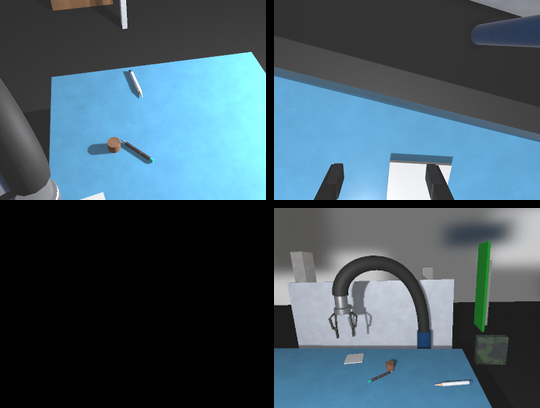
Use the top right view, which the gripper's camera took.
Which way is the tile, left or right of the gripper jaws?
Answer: right
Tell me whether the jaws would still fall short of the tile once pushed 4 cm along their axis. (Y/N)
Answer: Y.
